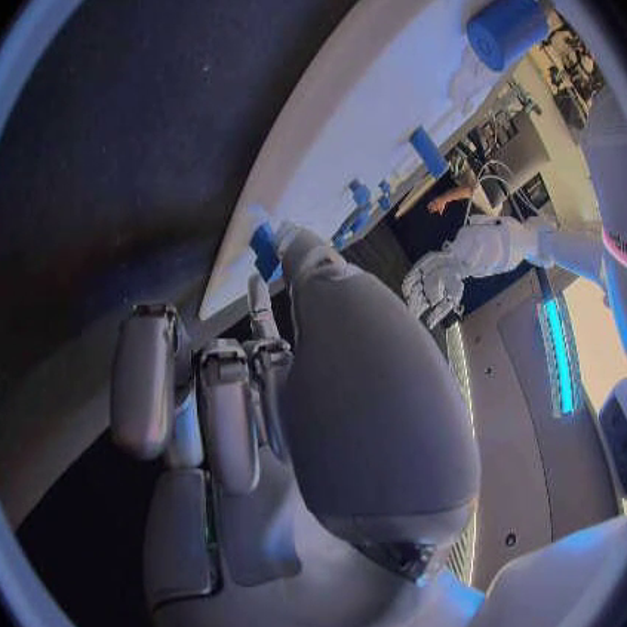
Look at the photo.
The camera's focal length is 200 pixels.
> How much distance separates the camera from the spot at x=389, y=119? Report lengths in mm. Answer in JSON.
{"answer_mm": 89}
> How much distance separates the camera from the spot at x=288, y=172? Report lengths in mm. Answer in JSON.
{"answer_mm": 80}
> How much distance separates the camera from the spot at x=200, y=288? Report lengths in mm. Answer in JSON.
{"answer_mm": 136}
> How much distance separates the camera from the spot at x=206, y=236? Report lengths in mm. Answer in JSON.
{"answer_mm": 100}
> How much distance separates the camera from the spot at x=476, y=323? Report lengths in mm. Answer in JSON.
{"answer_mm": 2253}
